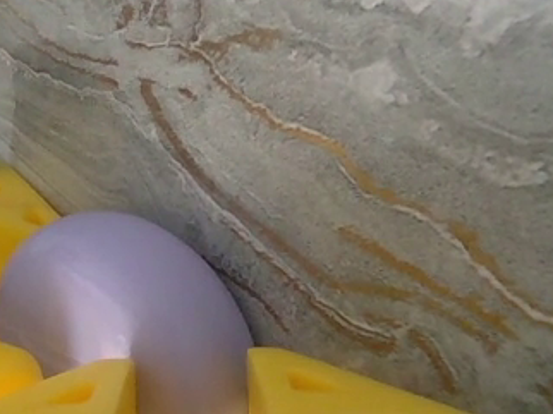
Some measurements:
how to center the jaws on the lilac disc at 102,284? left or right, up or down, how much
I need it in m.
0.012m left, 0.012m up
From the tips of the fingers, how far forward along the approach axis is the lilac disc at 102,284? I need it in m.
0.007m
